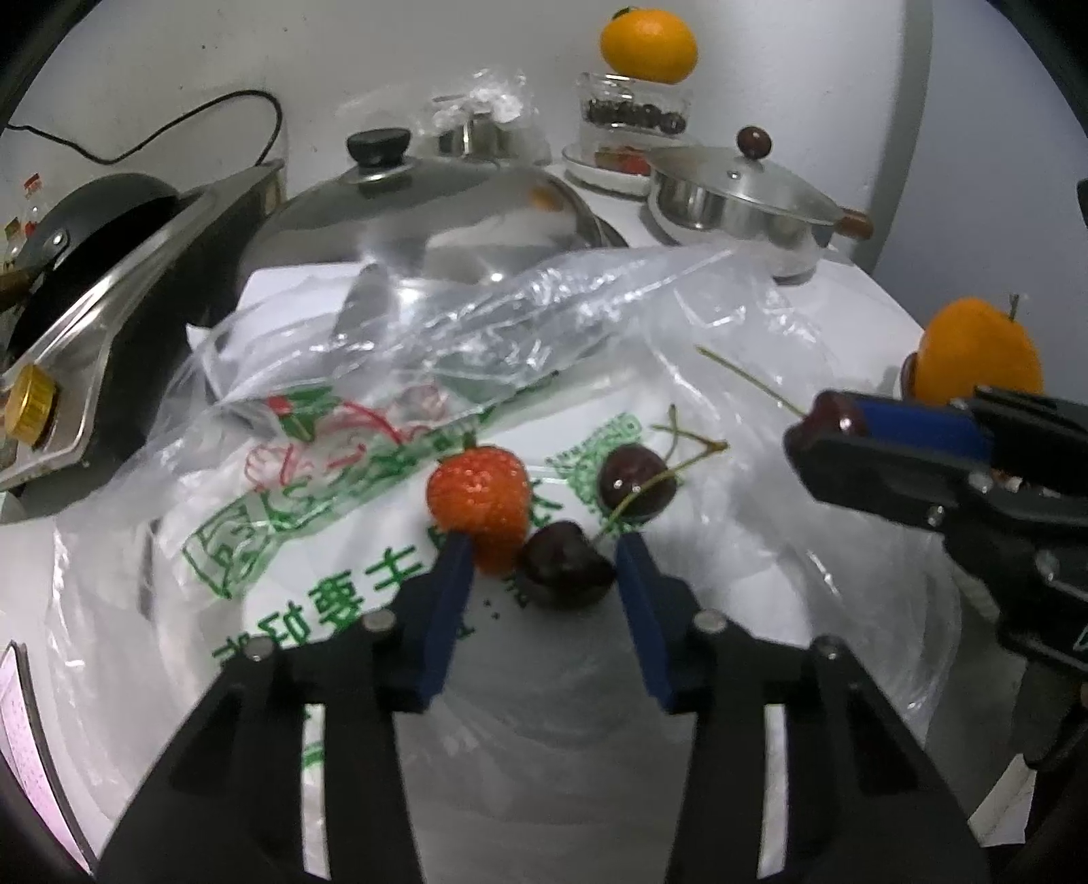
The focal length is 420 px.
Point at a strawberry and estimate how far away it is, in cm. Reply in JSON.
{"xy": [477, 492], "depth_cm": 12.2}
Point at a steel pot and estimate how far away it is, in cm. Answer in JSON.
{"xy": [708, 194], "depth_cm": 22.2}
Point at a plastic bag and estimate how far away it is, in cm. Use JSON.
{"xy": [270, 508], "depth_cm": 13.4}
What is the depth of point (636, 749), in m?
0.10
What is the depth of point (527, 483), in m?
0.14
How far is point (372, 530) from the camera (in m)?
0.14
